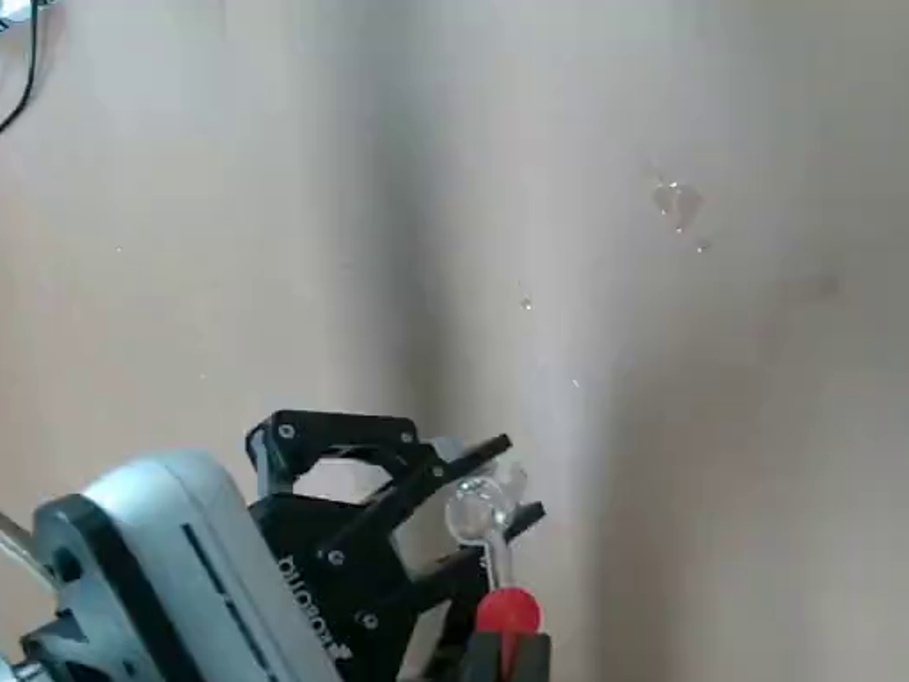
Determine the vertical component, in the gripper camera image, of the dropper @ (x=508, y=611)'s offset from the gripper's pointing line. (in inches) Roughly 0.4 inches up.
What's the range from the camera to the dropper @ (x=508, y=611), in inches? 6.4 inches, roughly.
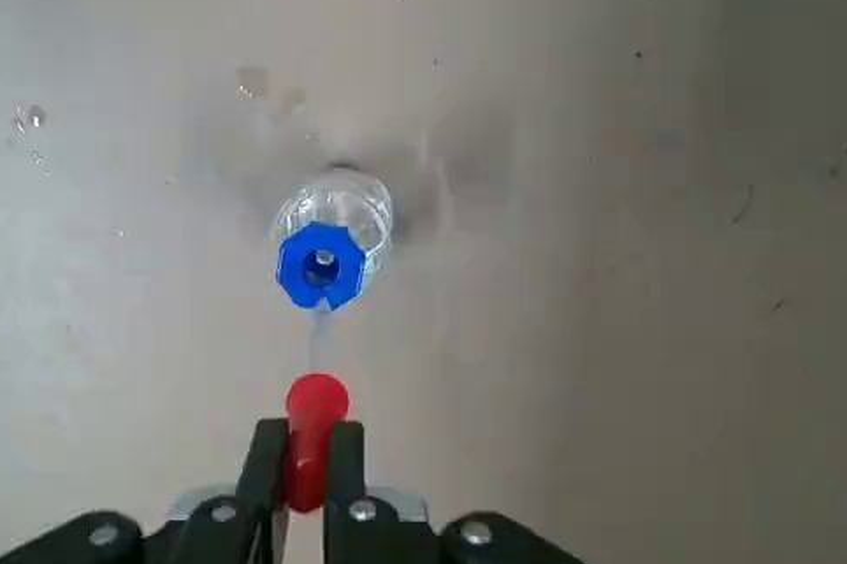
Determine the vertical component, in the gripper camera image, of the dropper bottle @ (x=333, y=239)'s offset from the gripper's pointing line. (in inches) Roughly 1.2 inches up.
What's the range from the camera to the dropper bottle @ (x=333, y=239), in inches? 10.7 inches, roughly.
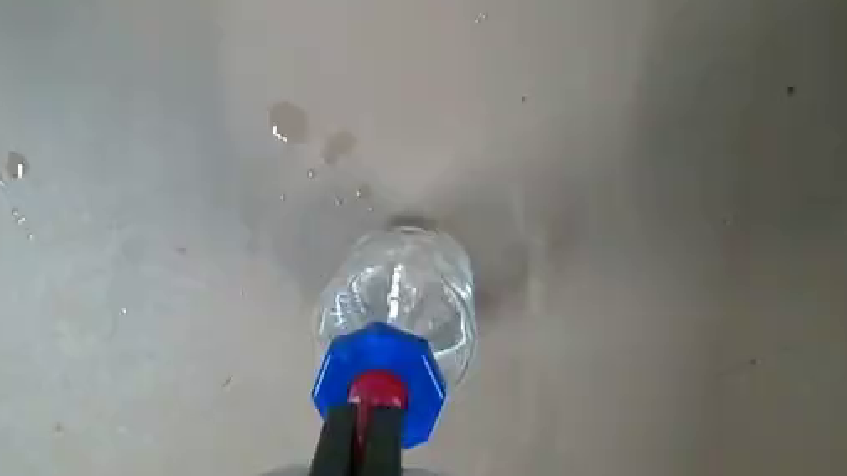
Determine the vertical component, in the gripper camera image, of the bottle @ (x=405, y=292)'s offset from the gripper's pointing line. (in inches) Roughly 0.8 inches up.
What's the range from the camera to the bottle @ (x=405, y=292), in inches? 8.6 inches, roughly.
